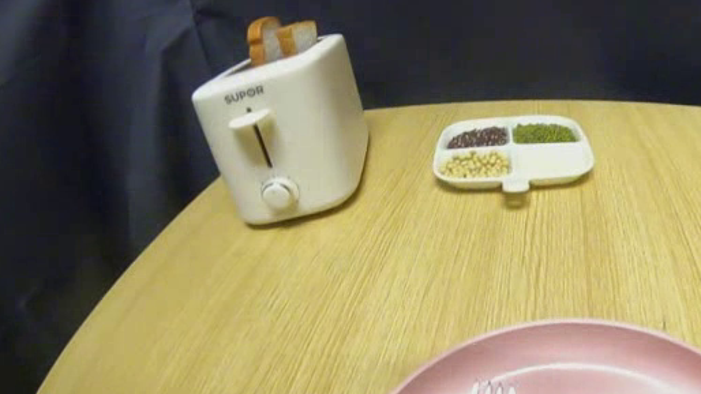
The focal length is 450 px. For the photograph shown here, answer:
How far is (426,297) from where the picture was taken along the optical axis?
303mm

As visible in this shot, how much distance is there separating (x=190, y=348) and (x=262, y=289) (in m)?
0.083

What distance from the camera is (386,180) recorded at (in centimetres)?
48.4

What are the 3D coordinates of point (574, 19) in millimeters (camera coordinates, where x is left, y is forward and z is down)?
(-309, 580, -334)

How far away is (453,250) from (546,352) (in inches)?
5.62

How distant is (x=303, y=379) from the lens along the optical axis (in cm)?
26.4

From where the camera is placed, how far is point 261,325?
0.324m

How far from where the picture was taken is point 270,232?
449 mm

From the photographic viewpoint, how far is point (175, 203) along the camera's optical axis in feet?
3.049

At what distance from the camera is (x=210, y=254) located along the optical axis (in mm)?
446

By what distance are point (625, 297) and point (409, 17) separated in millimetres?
633

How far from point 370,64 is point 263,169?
1.522 feet

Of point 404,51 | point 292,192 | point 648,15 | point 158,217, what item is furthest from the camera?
point 158,217

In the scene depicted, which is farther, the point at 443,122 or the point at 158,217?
the point at 158,217

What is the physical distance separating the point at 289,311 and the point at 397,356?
0.343ft

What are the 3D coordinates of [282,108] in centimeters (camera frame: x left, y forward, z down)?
(6.3, 39.0, -9.1)

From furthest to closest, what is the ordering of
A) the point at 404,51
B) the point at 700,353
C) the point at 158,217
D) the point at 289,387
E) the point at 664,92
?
the point at 158,217 > the point at 404,51 > the point at 664,92 > the point at 289,387 > the point at 700,353

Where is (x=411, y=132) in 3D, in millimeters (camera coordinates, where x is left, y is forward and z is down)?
(-77, 595, -100)

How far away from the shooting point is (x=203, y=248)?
461 millimetres

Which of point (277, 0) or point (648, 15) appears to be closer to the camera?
point (648, 15)

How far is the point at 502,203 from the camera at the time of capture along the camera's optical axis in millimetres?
387

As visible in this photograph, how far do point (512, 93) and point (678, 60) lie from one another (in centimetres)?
28.5

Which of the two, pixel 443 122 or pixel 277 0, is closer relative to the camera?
pixel 443 122
